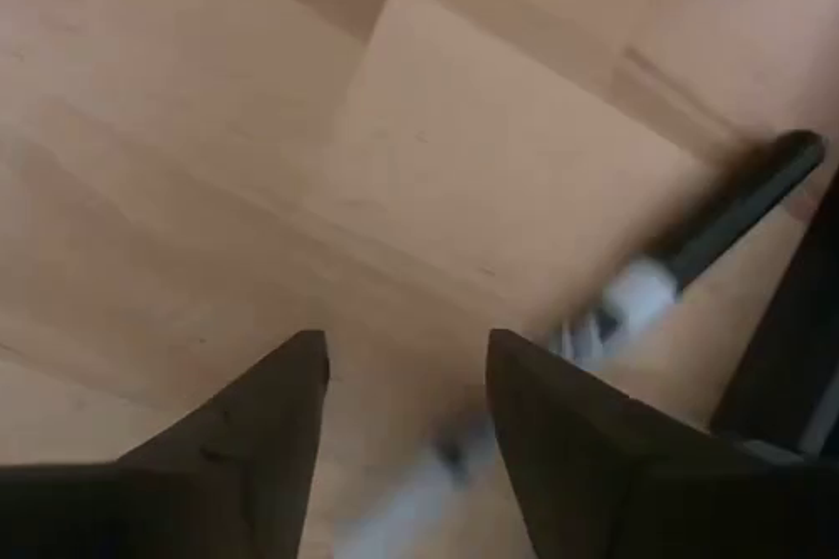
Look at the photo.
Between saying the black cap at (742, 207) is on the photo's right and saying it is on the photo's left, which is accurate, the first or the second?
The first

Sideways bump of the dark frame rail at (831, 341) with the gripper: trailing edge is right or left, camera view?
Left

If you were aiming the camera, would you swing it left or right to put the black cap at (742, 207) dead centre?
Right

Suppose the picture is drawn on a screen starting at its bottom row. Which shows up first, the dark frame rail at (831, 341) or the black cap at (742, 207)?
The dark frame rail

